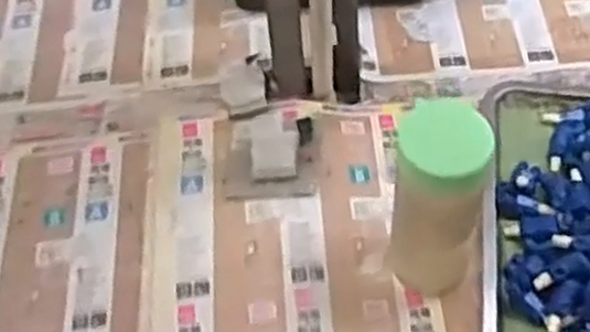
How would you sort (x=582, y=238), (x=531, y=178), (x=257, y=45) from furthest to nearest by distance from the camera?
(x=257, y=45), (x=531, y=178), (x=582, y=238)

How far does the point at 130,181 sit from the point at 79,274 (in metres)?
0.096

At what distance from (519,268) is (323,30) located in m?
0.273

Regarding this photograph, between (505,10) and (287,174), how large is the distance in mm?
326

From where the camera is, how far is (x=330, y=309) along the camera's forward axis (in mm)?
692

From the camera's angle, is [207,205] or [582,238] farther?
[207,205]

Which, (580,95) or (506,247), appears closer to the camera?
(506,247)

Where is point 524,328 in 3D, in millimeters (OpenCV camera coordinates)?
(187, 133, 670)

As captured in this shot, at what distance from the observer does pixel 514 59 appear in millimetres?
846

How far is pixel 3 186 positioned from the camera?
0.796m

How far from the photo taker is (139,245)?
2.448ft

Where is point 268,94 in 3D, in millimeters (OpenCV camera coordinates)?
(-24, -69, 808)

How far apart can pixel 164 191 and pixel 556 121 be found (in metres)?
0.373

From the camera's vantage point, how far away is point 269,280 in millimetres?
704

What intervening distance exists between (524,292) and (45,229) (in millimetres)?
416

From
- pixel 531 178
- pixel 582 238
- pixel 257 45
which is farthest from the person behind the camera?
pixel 257 45

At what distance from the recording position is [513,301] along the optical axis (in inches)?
26.88

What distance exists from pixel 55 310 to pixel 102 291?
0.125 ft

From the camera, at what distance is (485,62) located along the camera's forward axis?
33.51 inches

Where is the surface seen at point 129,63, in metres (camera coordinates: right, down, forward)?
(-0.164, -0.104, 0.865)

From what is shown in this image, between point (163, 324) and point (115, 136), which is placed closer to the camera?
point (163, 324)

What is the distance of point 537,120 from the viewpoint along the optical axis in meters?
0.795

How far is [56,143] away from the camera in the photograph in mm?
818
